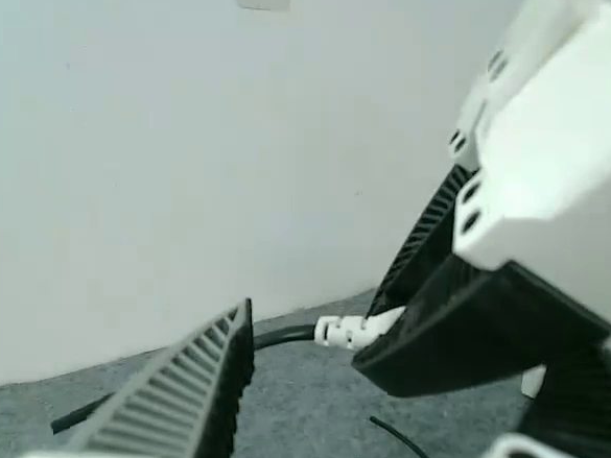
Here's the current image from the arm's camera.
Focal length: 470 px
Relative to the camera, is the plug at (348, 332) farther off than pixel (608, 451)? Answer yes or no.

Yes

What is the distance between pixel (106, 415) and the plug at (348, 332), measured point to point in centimetres?

7 cm

Which is nearest the camera out of pixel (106, 415) and pixel (232, 239)?

Pixel (106, 415)

So which is further, pixel (179, 359) or pixel (104, 350)?

Pixel (104, 350)

Estimate depth: pixel (32, 338). I need it in centimetres.

45 cm

Need depth of pixel (77, 261) from the camera. I need it in centimetres.

44 cm

